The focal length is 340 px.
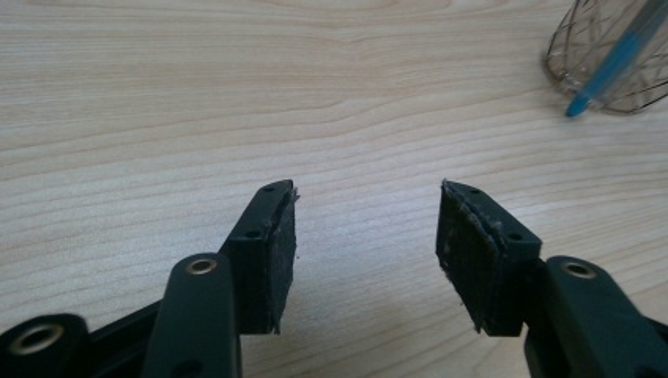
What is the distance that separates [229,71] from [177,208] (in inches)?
3.20

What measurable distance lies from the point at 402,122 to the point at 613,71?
10.3 cm

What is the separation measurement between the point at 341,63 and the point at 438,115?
61 millimetres

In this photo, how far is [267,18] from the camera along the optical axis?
20.4cm

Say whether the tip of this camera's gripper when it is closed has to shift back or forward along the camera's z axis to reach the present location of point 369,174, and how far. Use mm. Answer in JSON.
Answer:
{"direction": "forward", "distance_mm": 38}

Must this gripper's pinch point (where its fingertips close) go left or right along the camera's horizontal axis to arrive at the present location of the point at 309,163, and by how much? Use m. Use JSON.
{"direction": "left", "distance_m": 0.020}

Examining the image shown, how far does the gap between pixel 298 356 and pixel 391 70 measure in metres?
0.154

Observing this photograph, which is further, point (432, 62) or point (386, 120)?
point (432, 62)

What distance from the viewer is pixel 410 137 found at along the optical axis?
167 mm

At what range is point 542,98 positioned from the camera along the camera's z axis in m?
0.198

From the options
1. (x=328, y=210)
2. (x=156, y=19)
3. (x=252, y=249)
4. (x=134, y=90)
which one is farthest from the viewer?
(x=156, y=19)

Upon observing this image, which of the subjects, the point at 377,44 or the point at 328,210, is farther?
the point at 377,44

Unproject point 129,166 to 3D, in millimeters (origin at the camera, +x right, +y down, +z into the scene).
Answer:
(-82, -9, 137)

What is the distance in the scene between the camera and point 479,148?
0.553 feet

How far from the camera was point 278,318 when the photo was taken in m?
0.081

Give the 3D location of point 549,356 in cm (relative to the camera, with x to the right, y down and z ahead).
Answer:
(4.0, 3.1, 6.3)

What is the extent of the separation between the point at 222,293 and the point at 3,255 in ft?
0.339

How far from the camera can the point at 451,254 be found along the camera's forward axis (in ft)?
0.307

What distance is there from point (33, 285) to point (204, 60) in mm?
122

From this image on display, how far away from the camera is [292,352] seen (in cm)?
10.9

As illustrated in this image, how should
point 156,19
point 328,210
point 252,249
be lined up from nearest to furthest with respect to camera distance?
point 252,249, point 328,210, point 156,19

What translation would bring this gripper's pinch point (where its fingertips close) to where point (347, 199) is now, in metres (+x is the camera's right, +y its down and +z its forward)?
(-0.004, -0.003, 0.029)

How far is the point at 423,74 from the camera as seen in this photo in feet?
0.638

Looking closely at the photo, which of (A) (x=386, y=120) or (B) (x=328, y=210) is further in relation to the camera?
(A) (x=386, y=120)

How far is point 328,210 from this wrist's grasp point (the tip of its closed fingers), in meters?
0.028

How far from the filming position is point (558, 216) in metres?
0.153

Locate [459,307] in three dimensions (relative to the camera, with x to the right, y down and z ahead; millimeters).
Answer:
(45, 43, 124)
